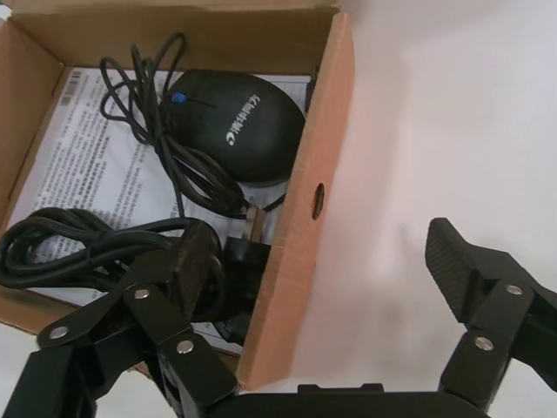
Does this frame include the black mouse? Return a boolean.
true

